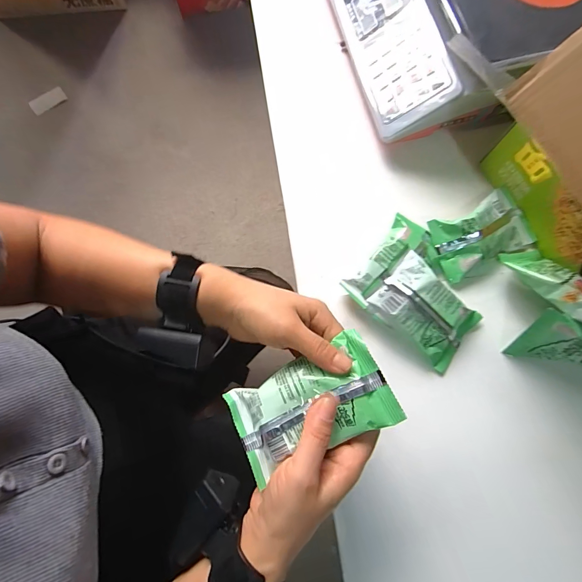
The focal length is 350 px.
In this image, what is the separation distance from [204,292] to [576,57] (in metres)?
0.357

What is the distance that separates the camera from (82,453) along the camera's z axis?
235 mm

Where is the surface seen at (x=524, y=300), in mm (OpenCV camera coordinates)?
(293, 12, 434)

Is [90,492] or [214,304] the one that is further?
[214,304]

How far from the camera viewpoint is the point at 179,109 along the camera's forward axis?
3.374 ft

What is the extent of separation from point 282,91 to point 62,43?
3.128 ft

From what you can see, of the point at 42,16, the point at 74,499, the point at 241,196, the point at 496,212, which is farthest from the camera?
the point at 42,16

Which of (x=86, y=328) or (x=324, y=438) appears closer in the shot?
(x=324, y=438)

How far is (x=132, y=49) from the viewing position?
3.395ft

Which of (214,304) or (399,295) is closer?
(214,304)

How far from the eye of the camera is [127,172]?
0.996 meters

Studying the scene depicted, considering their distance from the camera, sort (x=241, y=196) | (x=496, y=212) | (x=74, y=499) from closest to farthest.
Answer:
(x=74, y=499) < (x=496, y=212) < (x=241, y=196)

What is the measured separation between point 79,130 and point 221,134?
0.412 metres

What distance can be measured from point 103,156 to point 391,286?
3.198ft

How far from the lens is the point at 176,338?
1.019ft

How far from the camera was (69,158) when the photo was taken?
39.51 inches

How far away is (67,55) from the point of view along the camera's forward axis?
45.55 inches

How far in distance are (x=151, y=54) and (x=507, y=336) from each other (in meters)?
1.203

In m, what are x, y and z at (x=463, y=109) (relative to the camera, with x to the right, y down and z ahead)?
(0.215, -0.227, 0.435)

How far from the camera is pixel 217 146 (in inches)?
39.27

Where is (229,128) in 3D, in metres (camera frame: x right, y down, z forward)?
(-0.176, -0.469, 1.002)

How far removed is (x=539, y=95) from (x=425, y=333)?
0.802 feet

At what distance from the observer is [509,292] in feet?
1.434
